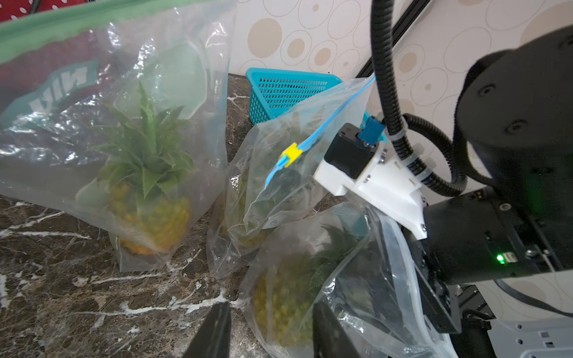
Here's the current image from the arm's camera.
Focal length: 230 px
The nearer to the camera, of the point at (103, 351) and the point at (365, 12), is the point at (103, 351).
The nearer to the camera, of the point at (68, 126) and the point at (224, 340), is the point at (224, 340).
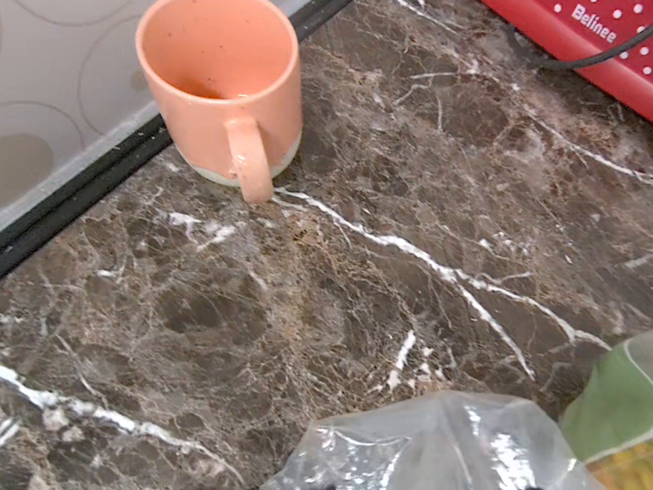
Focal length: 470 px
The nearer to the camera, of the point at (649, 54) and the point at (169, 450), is the point at (169, 450).
